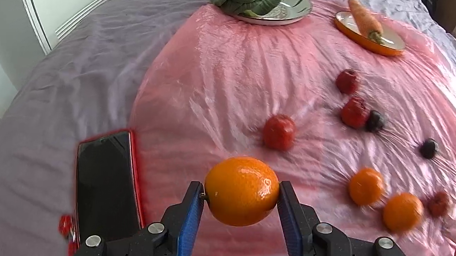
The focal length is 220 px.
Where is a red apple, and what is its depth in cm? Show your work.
Pixel: (279, 131)
Endpoints: (275, 149), (283, 115)
Size in pixels = sqrt((283 - 275)^2 + (149 - 115)^2) = 35 px
Actual size: about 3.2 cm
Depth = focal length * actual size / size in pixels = 220 * 3.2 / 35 = 20.1 cm
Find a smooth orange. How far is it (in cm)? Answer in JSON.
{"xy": [242, 186], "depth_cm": 10.1}
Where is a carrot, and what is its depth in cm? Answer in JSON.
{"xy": [369, 26], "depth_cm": 32.8}
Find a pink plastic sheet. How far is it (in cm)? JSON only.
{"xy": [224, 74], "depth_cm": 23.7}
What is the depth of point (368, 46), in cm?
33.4
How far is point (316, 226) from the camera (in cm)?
7.7
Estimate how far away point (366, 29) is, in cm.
33.6
